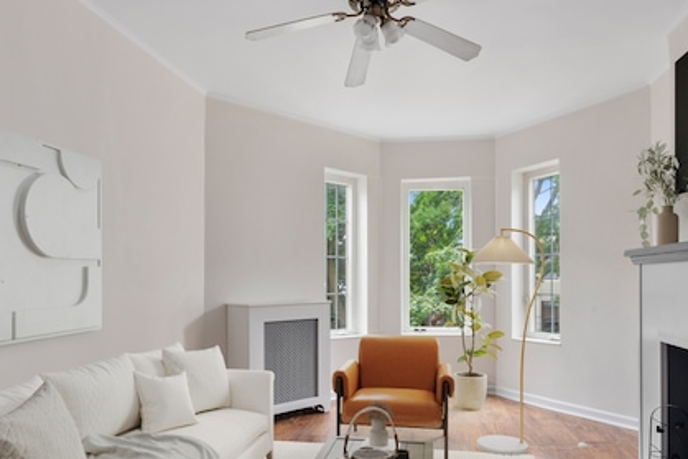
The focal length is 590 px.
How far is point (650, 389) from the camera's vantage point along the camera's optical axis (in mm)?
3105

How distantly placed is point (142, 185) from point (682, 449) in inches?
142

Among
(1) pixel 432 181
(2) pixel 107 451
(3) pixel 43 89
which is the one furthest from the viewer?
(1) pixel 432 181

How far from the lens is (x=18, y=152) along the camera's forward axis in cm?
290

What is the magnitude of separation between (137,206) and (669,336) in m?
3.29

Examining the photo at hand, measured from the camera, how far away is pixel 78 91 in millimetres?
3423

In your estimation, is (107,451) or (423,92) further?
(423,92)

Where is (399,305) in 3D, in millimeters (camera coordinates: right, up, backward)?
(601, -823, -6254)

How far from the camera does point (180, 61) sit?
14.4 feet

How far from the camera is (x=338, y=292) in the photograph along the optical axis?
20.2 feet

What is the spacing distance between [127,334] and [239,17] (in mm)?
2089

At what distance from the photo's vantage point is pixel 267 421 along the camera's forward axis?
12.1 feet

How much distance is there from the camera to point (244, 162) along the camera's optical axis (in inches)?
211

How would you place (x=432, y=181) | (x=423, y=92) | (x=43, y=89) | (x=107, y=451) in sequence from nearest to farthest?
(x=107, y=451), (x=43, y=89), (x=423, y=92), (x=432, y=181)

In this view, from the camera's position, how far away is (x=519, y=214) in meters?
5.97

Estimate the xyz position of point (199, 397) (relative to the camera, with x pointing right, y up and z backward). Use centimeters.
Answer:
(-86, -101, -349)

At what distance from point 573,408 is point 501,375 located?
986 mm

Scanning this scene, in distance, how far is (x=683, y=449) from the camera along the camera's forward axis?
2850 millimetres

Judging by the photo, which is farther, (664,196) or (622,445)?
(622,445)

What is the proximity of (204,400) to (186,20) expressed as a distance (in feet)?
7.54

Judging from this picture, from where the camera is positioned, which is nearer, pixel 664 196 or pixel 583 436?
pixel 664 196

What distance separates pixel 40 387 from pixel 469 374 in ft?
12.5

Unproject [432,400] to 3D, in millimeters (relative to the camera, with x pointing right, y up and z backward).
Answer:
(591, -1145, -3810)
